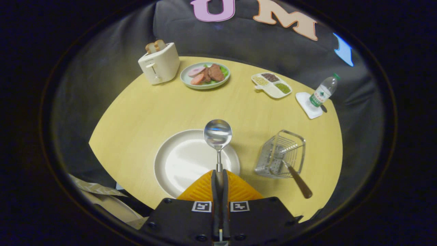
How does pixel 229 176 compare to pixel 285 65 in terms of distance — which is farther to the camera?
pixel 285 65

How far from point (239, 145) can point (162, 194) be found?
28.0 centimetres

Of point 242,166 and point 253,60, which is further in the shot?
point 253,60

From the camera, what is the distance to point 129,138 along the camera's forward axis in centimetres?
31.1

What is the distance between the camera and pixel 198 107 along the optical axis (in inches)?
14.73

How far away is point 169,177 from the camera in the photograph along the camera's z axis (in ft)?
0.82

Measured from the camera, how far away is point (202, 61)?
1.820ft

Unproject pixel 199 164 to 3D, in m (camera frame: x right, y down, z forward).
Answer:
(-0.055, 0.111, 0.272)

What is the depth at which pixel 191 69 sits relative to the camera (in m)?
0.47

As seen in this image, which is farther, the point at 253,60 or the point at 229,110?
the point at 253,60

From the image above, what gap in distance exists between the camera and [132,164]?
0.870 ft

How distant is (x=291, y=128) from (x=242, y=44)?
0.57 m

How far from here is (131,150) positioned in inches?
11.41

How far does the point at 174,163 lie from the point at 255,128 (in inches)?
10.31

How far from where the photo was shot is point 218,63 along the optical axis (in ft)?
1.53

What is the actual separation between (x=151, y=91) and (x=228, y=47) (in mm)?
524

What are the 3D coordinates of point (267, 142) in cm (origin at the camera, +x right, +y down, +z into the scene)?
(11.5, 4.3, 25.3)
